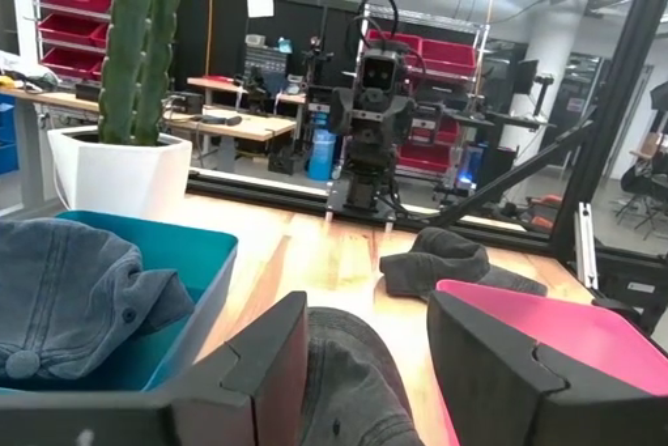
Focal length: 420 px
Query: Which side border of the image, left or right, has more space between it and the blue bin @ (190, 250)?
Result: Right.
Query: Suppose a fan blew on the blue hat @ (35, 293) from the side that faces the centre of the picture. Which way would it get pushed, right or left?
Result: Left.
Query: From the camera's view, if a tape measure were pulled out from the grey cap @ (413, 272) to reach the gripper, which way would it extend, right or left?
Result: Left.
Query: Which side of the grey cap @ (413, 272), left or right from the camera's view, can a gripper come in from sideways with no risk of bumping the blue hat @ (35, 293)?
Result: Right.
Query: If the true camera distance of the grey cap @ (413, 272) were mistakenly recorded as the distance of the blue hat @ (35, 293), would the recorded value for the blue hat @ (35, 293) be too low or too high?
Result: Too high.
